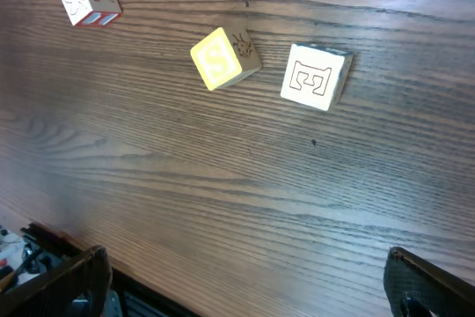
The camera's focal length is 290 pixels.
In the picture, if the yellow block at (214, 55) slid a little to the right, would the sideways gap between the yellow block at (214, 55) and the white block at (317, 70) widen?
no
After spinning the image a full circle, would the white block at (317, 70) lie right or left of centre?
right
